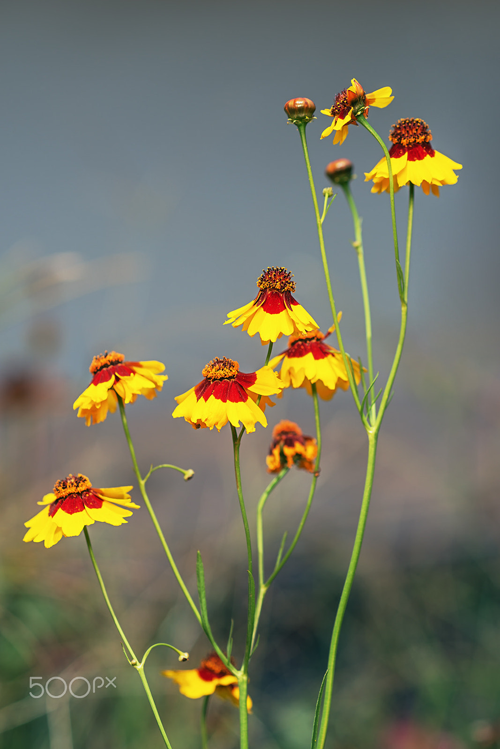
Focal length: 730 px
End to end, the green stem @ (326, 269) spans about 3.2 inches.
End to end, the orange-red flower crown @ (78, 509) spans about 1.2 inches.
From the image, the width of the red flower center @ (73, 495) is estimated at 0.5 inches.
